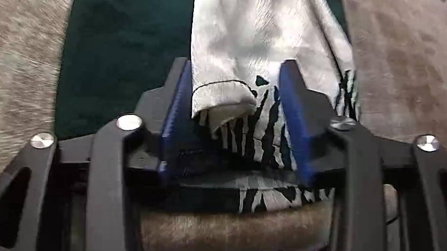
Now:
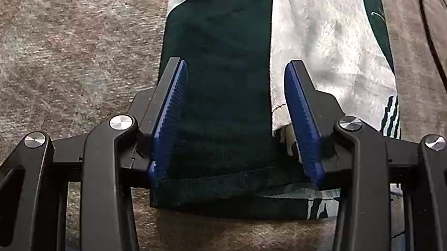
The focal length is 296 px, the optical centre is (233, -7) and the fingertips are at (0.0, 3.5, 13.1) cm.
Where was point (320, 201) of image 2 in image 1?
[255, 192]
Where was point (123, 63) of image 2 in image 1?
[32, 43]
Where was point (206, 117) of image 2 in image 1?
[114, 96]
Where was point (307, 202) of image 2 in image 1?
[238, 192]
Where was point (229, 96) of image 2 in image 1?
[136, 73]
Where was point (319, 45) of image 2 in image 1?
[251, 17]
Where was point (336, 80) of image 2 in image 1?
[272, 54]
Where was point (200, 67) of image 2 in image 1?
[108, 44]
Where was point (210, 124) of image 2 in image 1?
[118, 105]
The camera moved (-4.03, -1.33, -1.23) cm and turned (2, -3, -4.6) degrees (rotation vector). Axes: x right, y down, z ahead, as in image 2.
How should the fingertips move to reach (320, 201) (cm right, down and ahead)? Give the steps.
In image 1: (255, 192)
Lens distortion: too large to triangulate
Estimated depth ≈ 13.5 cm
Right of the camera ≈ 5.0 cm
Down from the camera ≈ 12.1 cm
From the fingertips = (right, down, depth) − fingertips = (5.0, 12.1, 13.5) − (0.0, 3.5, 13.1) = (5.0, 8.6, 0.4) cm
If I closed now, would that point be between the fingertips? no
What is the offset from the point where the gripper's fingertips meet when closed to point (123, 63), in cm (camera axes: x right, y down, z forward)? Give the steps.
In image 1: (32, 43)
Lens distortion: too large to triangulate
Estimated depth ≈ 13.7 cm
Right of the camera ≈ -5.5 cm
Down from the camera ≈ 3.5 cm
From the fingertips = (right, down, depth) − fingertips = (-5.5, 3.5, 13.7) − (0.0, 3.5, 13.1) = (-5.5, 0.0, 0.6) cm
If I closed now, would that point be between the fingertips? no
